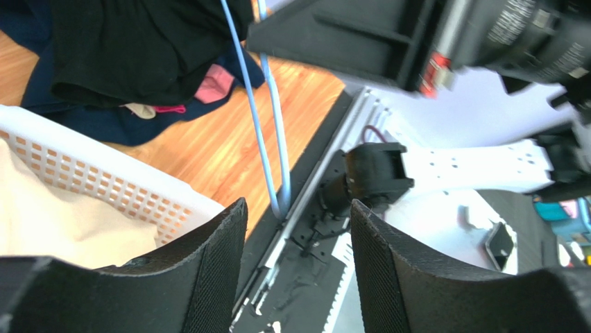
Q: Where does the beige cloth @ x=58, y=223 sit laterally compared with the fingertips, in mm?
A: Left 168 millimetres
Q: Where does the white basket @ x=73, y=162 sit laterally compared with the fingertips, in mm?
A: Left 184 millimetres
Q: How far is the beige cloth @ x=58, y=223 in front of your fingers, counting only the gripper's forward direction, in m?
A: 0.020 metres
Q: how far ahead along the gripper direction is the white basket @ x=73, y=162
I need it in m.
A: 0.075 metres
